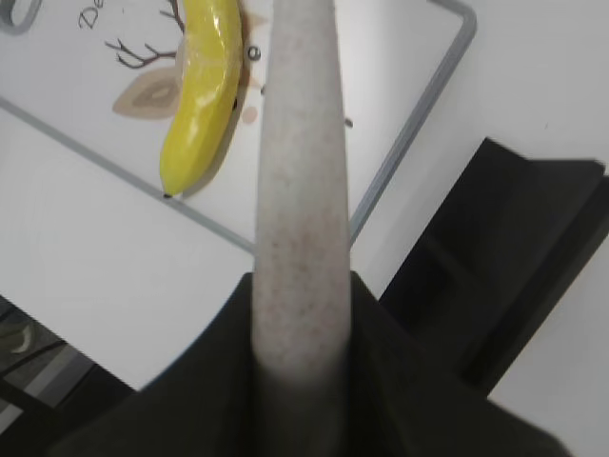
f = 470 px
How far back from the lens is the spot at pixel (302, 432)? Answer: around 8.3 centimetres
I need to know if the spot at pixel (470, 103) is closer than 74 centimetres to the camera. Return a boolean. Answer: true
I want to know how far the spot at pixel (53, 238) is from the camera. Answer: around 39.6 centimetres
